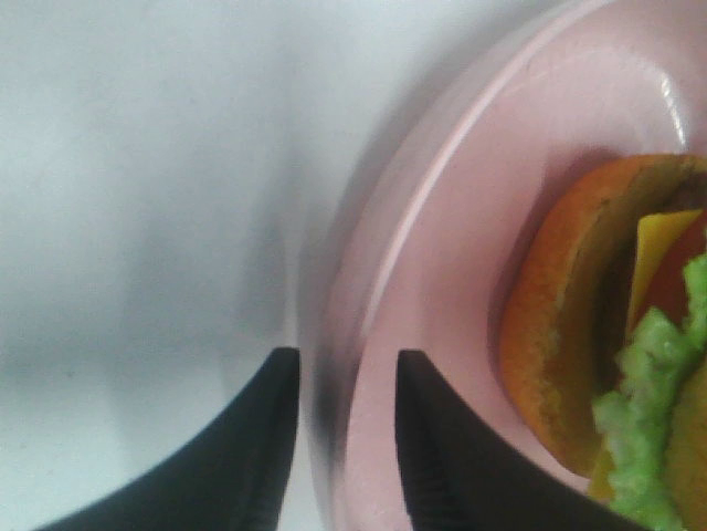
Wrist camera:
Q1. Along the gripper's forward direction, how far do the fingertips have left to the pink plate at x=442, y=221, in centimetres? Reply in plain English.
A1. The approach depth from the fingertips to the pink plate at x=442, y=221 is about 3 centimetres.

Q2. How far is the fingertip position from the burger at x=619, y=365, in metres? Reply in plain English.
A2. From the end effector fingertips to the burger at x=619, y=365 it is 0.07 metres.

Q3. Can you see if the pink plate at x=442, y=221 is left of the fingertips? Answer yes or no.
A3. No.

